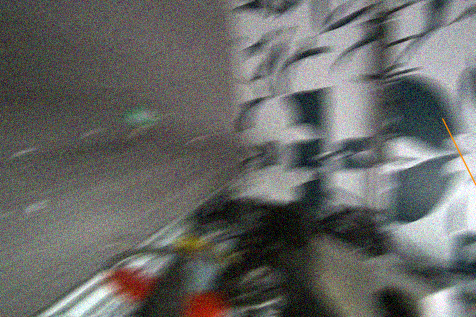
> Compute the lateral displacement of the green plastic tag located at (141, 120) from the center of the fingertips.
left 160 mm
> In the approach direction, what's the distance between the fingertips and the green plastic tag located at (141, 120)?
270 mm
